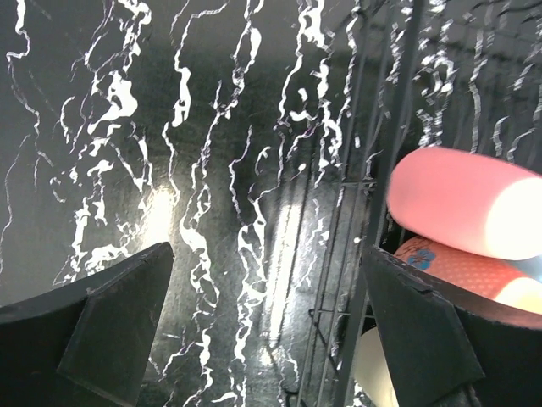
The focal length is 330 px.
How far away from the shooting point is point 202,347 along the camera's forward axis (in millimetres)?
314

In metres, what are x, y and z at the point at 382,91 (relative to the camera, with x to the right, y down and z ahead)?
(0.107, -0.111, 0.319)

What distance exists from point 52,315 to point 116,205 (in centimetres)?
25.0

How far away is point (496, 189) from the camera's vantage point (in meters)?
0.198

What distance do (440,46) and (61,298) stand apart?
374 millimetres

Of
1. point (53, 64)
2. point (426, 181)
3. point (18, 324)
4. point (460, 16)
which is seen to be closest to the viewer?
point (18, 324)

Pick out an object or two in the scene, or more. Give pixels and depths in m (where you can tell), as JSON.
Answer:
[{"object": "wires", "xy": [373, 212]}, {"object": "pink cup", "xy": [456, 209], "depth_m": 0.216}]

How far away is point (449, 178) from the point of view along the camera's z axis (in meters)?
0.229

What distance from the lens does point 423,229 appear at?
0.821ft

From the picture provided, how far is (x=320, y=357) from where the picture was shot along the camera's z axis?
1.080 feet

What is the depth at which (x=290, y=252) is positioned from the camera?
318 mm

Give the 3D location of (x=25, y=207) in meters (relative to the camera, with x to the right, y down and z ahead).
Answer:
(-0.216, 0.001, 0.286)

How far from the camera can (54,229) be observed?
11.44 inches

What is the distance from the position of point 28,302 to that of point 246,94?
262 millimetres

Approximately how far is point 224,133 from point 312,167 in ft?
0.289

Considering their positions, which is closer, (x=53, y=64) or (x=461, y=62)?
(x=53, y=64)

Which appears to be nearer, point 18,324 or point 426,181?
point 18,324

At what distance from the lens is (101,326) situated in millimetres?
86
